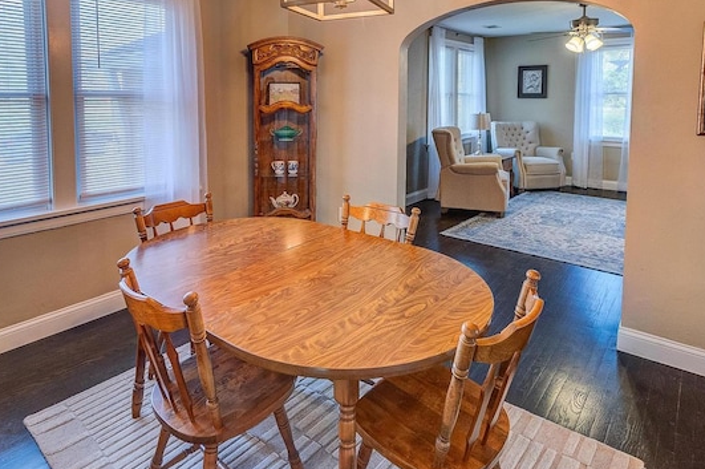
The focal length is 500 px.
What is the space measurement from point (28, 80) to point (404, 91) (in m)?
2.60

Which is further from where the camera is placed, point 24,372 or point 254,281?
point 24,372

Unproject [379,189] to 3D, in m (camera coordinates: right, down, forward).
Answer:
(0.22, -0.38, 4.24)

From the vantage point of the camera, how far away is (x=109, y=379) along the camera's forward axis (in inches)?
105

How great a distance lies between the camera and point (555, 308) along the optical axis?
3609mm

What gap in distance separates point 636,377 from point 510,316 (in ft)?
2.84

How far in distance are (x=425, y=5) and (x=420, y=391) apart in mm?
2994

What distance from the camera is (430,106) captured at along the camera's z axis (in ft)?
24.6

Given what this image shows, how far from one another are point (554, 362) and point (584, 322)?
2.21 feet

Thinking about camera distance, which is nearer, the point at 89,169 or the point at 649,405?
the point at 649,405

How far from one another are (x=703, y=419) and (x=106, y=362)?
10.1ft

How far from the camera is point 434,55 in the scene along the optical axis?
7.38 meters

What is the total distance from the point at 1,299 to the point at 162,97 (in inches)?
64.9

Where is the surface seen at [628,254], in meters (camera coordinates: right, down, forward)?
(1.62, 0.12, 2.98)

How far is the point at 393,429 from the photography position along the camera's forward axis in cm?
149

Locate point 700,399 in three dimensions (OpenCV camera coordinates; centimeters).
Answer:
(173, 82, 254)

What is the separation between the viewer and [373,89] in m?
4.12

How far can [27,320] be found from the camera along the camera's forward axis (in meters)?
3.04

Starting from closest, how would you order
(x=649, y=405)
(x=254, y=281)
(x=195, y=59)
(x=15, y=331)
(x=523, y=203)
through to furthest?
(x=254, y=281) < (x=649, y=405) < (x=15, y=331) < (x=195, y=59) < (x=523, y=203)

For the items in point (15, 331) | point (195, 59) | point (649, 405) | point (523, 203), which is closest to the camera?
point (649, 405)

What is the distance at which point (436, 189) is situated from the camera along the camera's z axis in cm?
773

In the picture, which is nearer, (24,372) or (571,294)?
(24,372)

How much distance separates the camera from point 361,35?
4110mm
